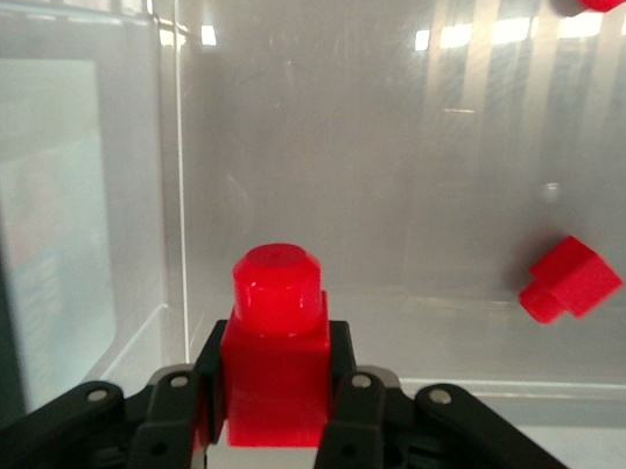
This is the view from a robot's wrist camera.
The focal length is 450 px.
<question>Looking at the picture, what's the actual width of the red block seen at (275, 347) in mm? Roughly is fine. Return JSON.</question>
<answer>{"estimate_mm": 31}</answer>
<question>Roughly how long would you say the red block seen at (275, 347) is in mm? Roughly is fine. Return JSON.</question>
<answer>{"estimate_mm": 61}</answer>
